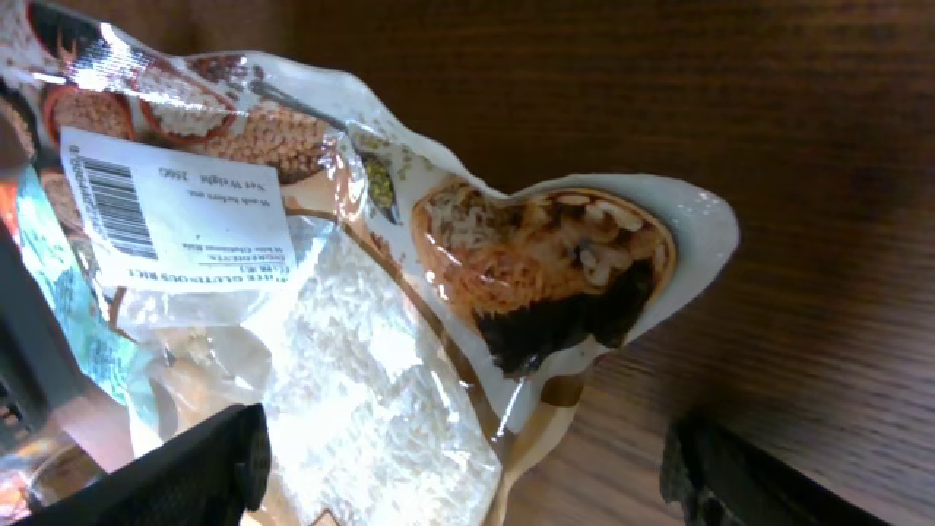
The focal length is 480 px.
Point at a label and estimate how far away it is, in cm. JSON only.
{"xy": [183, 212], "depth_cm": 10.2}
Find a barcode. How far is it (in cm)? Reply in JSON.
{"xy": [108, 176], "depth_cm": 10.0}
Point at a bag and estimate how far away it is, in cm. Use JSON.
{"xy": [326, 282], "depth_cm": 11.0}
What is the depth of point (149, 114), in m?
0.093
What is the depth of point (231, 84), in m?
0.084
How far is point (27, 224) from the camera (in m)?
0.181
